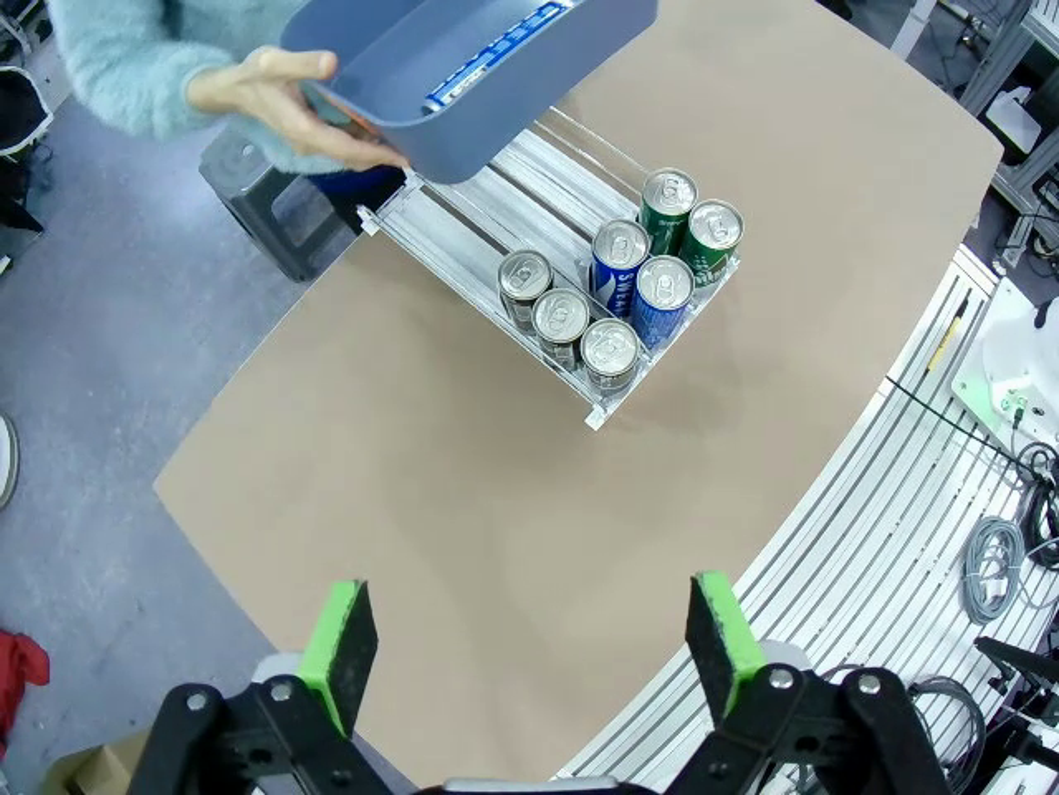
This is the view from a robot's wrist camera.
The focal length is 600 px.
Question: distance camera the rack at (560, 181)
Give it in cm. Leave out the unit.
Answer: 68.2

Question: Please report the distance between the lens and the proffered blue-and-white can at (622, 244). Give it in cm. Leave out the unit.
Answer: 51.6

Question: The proffered blue-and-white can at (622, 244): how wide? Give it in cm. Leave out the unit.
Answer: 4.0

